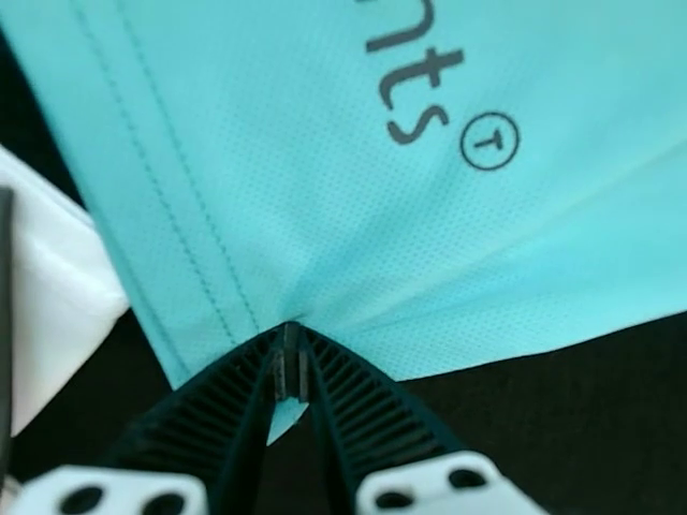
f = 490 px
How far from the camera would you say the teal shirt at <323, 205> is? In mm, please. I'd estimate 119 mm.
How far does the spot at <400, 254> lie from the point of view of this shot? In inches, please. 4.8 in or so.
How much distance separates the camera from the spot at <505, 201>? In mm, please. Roughly 121 mm from the viewpoint.
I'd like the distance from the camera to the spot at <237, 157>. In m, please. Looks like 0.115 m.
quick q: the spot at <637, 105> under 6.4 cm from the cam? no
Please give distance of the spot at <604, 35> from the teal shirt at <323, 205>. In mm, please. Straight line: 76 mm.
